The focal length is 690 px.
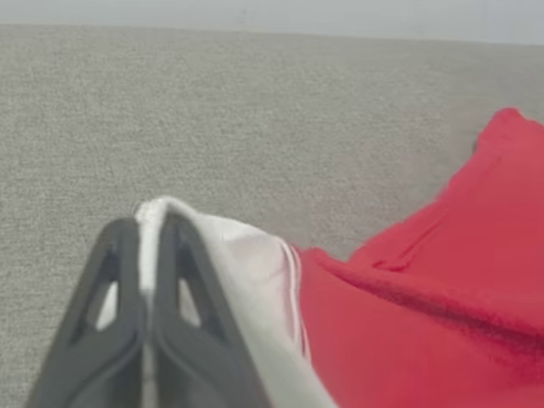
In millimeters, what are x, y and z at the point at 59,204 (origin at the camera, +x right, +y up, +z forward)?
(-95, 0, 300)

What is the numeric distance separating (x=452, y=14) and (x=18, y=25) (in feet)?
1.59

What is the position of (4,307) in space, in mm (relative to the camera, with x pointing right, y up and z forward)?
(-102, -40, 252)

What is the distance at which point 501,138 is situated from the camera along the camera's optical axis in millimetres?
423

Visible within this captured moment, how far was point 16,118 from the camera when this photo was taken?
0.35 meters

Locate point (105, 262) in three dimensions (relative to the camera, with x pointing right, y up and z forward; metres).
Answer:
(-0.023, -0.008, 0.092)

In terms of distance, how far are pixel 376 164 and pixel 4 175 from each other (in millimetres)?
196

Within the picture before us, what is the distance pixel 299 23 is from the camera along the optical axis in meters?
0.70

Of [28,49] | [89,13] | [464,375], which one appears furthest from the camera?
[89,13]

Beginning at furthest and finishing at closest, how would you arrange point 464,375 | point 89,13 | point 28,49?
point 89,13, point 28,49, point 464,375

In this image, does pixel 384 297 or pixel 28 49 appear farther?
pixel 28 49

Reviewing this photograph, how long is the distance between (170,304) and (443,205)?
292mm

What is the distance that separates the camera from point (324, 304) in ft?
0.93

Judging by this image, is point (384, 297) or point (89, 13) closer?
point (384, 297)

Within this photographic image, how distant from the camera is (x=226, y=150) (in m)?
0.36

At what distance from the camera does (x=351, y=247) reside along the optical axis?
1.061ft

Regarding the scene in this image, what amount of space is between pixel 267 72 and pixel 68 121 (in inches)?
5.86

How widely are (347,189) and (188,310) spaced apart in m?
0.28

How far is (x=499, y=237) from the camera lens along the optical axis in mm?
354

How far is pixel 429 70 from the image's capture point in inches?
20.03

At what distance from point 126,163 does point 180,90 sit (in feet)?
0.29

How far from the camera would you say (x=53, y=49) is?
1.404ft
